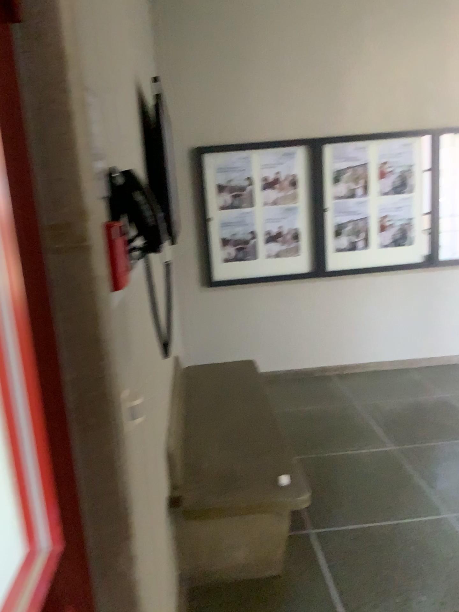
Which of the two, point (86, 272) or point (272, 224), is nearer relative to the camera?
point (86, 272)

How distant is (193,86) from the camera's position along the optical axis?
3963 mm

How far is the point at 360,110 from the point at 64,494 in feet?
13.1

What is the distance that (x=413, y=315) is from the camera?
4.45 metres

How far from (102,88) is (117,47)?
0.29m

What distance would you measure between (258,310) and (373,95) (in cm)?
196

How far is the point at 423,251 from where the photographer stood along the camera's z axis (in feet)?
14.3

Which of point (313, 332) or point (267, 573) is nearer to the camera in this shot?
point (267, 573)

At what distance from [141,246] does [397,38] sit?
3.61 metres

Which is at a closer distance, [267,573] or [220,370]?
[267,573]

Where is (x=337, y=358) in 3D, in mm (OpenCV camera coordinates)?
(954, 521, 4484)

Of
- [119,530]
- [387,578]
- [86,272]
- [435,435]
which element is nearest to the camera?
[86,272]

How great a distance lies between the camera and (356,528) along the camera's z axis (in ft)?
7.86

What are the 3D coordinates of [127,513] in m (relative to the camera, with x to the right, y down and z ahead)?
(-0.19, 0.40, 0.95)

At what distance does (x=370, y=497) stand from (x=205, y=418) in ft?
3.09

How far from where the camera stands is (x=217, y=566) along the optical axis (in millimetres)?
2150

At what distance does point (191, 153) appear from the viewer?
407cm

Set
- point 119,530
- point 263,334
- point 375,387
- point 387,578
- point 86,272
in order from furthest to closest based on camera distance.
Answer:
point 263,334 → point 375,387 → point 387,578 → point 119,530 → point 86,272

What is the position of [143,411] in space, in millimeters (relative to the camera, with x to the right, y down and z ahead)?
(-231, 304, 1388)

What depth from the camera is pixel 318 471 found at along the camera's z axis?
2.91 metres

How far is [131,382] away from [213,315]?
327 cm

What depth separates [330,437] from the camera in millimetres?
3279

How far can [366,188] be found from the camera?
4219 millimetres
